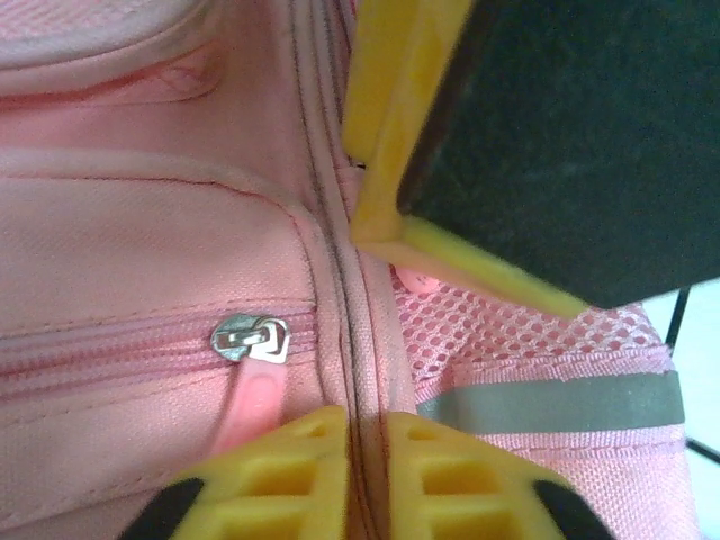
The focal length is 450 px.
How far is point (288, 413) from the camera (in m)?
0.092
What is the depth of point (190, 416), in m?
0.087
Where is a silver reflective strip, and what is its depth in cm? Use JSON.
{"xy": [551, 402], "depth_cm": 9.7}
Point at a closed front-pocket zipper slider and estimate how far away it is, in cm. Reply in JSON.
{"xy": [250, 335], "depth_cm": 9.1}
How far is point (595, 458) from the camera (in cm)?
9.3
